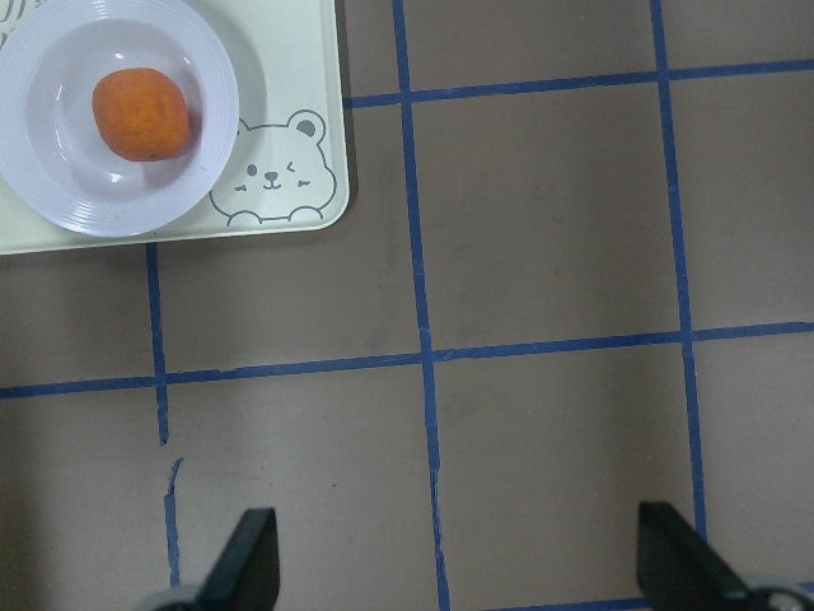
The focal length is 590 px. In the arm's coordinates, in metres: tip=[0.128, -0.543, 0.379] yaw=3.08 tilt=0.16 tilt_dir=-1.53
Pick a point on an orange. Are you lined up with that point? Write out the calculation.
Orange: pixel (140, 107)
Going straight down, the gripper lands at: (432, 396)
Error right in the picture: about -0.230 m
Error up in the picture: about 0.240 m
Picture right, in the arm's axes = (cos(yaw), sin(yaw)) = (cos(3.08), sin(3.08)) = (-0.998, 0.062)
Picture up, in the arm's axes = (-sin(yaw), cos(yaw)) = (-0.062, -0.998)
Move = error right * picture right + error up * picture up = -0.230 * (-0.998, 0.062) + 0.240 * (-0.062, -0.998) = (0.215, -0.254) m
Goal = tip + move = (0.128, -0.543) + (0.215, -0.254) = (0.343, -0.797) m
Length of the move = sqrt(0.215^2 + (-0.254)^2) = 0.333 m
Lined up (within 0.02 m)? 0.333 >= 0.02, so no
